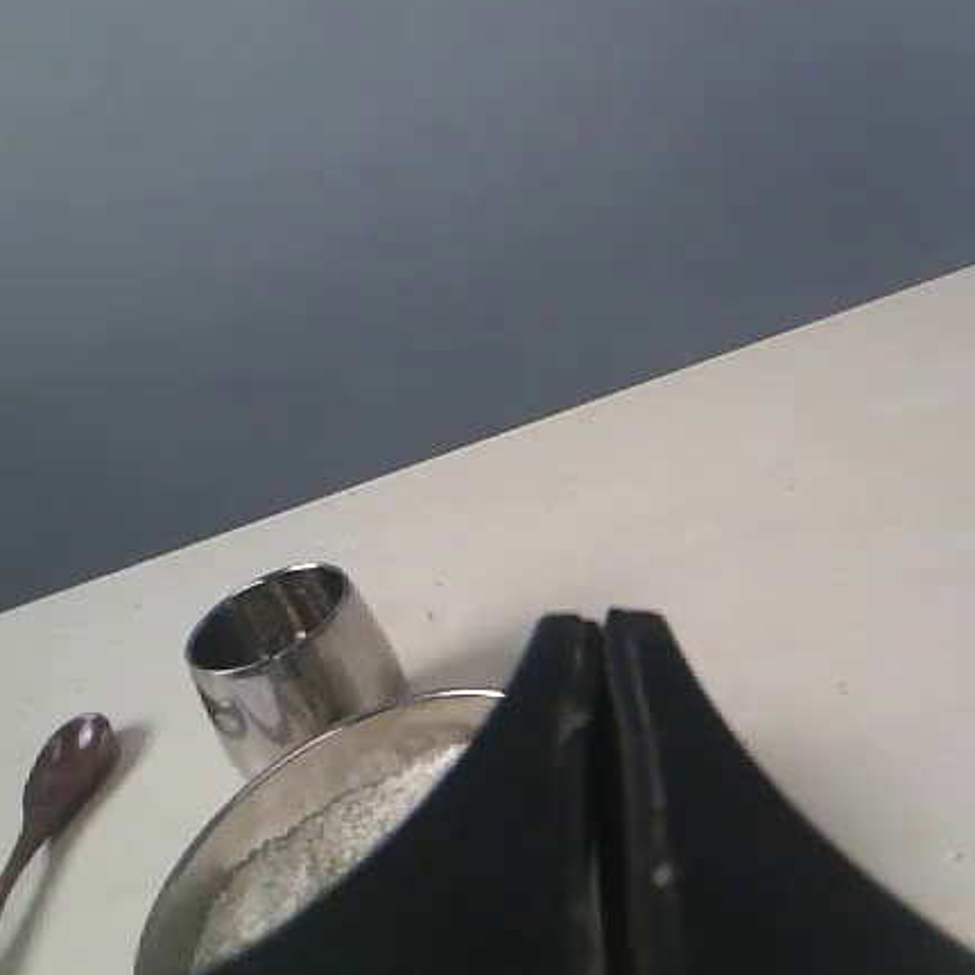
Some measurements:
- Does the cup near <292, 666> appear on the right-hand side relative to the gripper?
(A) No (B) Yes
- A
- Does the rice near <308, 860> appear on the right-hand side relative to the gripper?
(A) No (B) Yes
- A
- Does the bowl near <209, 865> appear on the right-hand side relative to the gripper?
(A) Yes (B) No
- B
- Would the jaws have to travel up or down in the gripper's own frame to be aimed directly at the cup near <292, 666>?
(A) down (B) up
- A
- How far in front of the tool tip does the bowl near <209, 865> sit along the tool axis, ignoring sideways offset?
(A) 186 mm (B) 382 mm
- A
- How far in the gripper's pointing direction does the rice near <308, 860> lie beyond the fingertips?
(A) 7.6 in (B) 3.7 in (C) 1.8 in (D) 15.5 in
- A
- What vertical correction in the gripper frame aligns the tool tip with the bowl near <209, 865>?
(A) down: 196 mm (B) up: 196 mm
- A
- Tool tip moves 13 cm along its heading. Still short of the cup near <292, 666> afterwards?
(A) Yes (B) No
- A
